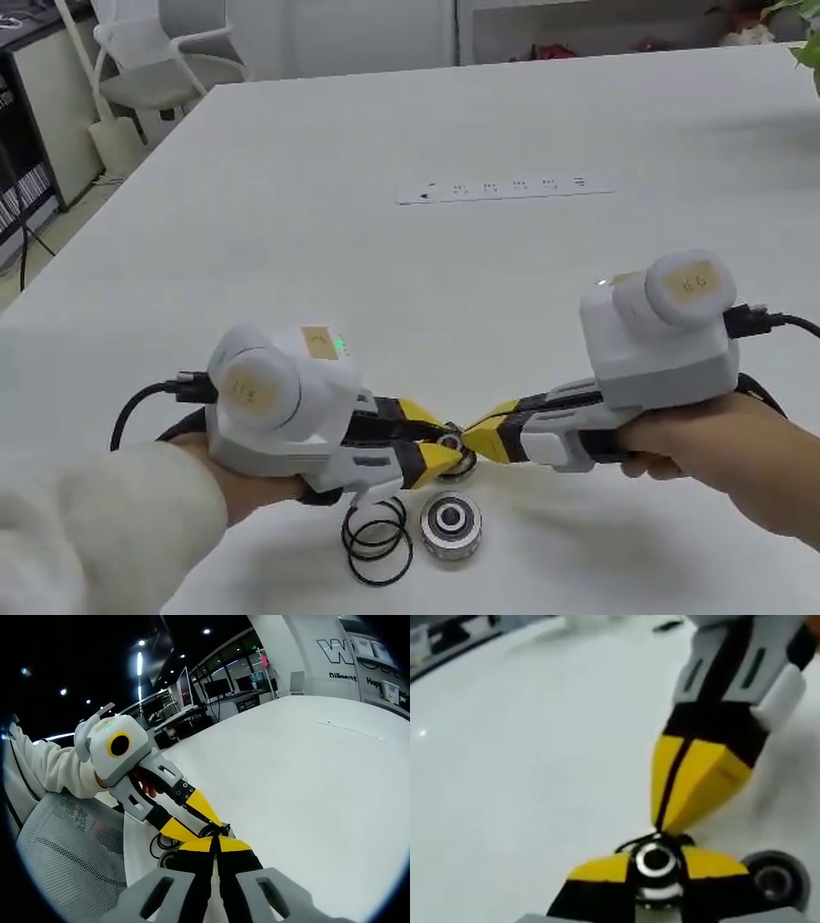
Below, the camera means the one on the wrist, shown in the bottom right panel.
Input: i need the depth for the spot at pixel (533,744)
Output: Estimated at 26.7 centimeters.
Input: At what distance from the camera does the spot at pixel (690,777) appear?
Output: It's roughly 11.4 centimeters from the lens.
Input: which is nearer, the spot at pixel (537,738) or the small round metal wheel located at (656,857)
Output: The small round metal wheel located at (656,857) is closer to the camera.
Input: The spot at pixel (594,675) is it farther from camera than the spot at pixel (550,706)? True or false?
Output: true
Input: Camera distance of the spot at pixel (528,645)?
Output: The spot at pixel (528,645) sits about 71.1 centimeters away.
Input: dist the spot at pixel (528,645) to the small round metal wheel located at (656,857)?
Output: It comes to 77.0 centimeters.
